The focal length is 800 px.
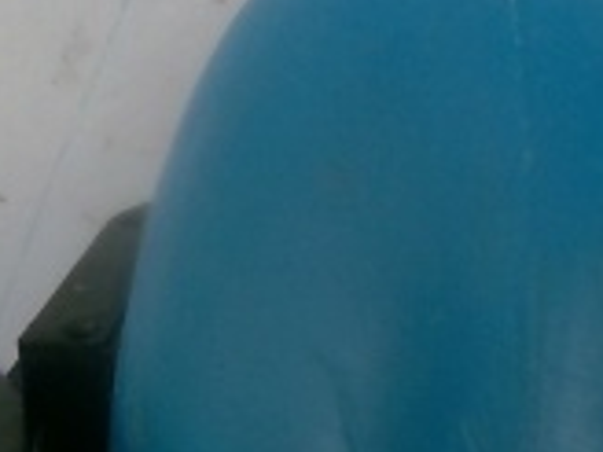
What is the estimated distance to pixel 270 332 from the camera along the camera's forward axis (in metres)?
0.068

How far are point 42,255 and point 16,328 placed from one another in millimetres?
25

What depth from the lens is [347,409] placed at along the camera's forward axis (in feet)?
0.211

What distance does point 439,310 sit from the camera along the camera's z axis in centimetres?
6.6

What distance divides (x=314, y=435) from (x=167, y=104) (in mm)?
162

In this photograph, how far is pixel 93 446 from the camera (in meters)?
0.081

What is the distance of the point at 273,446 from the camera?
65 mm

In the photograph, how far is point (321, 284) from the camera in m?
0.069

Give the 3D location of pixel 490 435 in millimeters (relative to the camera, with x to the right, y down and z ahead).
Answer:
(15, 16, 62)

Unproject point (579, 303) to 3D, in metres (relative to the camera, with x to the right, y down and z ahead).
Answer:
(0.024, 0.007, 0.067)

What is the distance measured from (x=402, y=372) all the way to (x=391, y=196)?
1.6 centimetres

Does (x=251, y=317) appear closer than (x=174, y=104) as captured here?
Yes

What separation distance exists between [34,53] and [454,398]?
0.583 ft

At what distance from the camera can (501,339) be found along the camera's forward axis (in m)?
0.065

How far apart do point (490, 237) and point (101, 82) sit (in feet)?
0.537

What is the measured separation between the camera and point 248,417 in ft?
0.218

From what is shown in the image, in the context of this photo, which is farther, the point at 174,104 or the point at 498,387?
the point at 174,104

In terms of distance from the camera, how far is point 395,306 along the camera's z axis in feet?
0.220

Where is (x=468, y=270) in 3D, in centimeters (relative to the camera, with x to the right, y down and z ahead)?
(1.4, 0.4, 6.8)

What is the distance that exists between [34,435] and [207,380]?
2.2 centimetres
